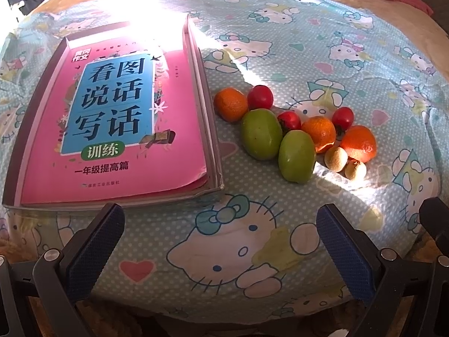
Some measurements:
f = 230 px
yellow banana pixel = not found
pink book (x, y) = (116, 126)
the green fruit at (261, 134) measured width (centimetres) = 4.2
